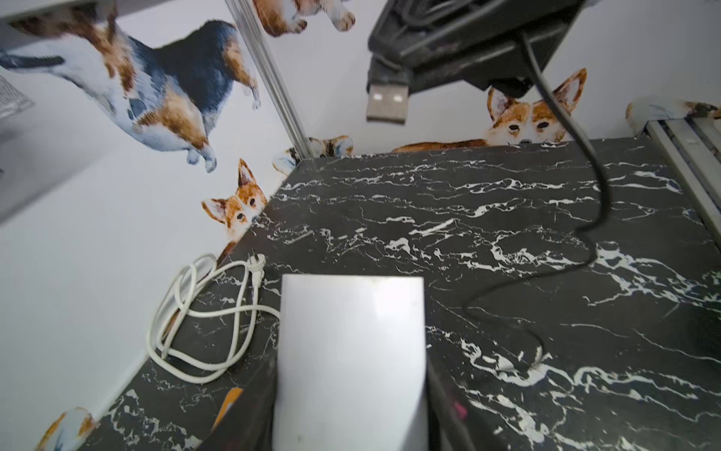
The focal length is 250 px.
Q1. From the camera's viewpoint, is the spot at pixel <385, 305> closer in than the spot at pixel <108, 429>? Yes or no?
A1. Yes.

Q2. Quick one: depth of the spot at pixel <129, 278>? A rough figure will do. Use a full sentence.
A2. From the viewpoint of this photo, the spot at pixel <129, 278> is 16 inches away.

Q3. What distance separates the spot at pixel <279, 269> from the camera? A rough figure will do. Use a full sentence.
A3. The spot at pixel <279, 269> is at a depth of 18 inches.

